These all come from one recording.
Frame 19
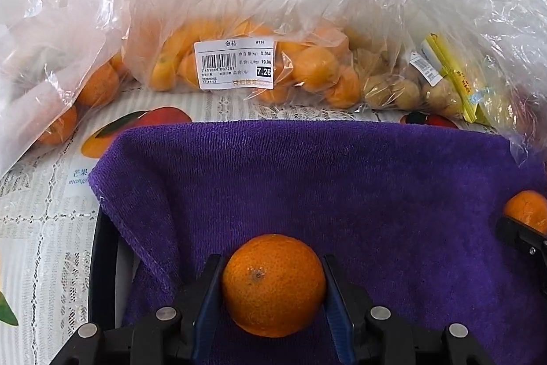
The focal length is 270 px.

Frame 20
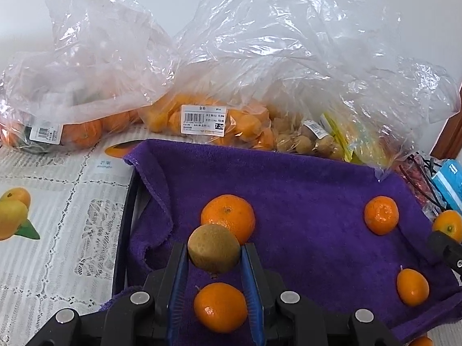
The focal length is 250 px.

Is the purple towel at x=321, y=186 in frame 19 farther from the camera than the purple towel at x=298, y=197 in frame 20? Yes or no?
no
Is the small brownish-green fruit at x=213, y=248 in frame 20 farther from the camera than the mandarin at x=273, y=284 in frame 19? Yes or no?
yes
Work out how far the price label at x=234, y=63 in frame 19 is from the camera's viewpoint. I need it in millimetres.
approximately 170 mm
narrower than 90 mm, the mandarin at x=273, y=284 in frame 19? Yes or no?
yes
